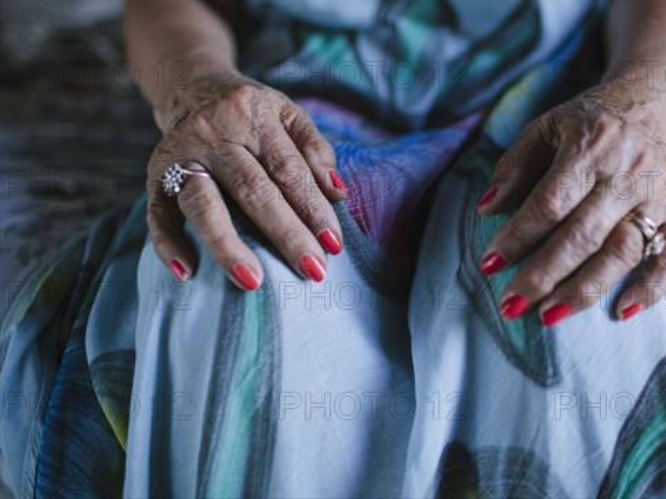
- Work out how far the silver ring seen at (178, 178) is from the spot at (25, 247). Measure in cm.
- 19.4 cm.
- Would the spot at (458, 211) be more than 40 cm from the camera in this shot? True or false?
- True.
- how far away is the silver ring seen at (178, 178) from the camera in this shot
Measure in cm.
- 79.2 cm.
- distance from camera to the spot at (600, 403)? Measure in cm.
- 73.0 cm.
